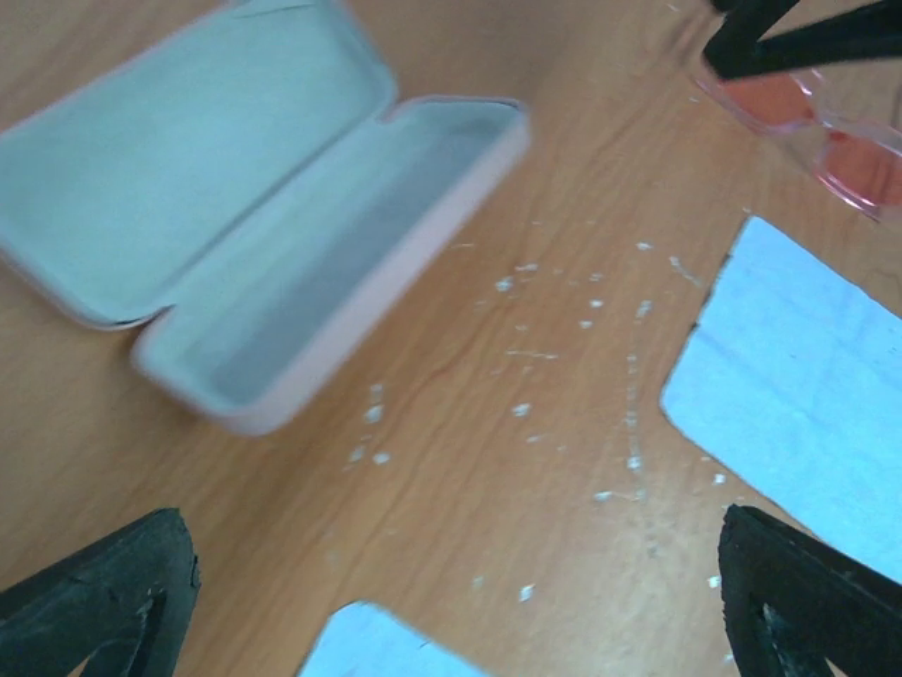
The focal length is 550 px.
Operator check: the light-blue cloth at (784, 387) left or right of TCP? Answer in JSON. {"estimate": "right"}
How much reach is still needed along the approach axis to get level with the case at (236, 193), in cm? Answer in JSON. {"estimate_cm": 15.2}
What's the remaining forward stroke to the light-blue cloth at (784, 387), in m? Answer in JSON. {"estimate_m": 0.156}
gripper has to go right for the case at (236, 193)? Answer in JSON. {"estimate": false}
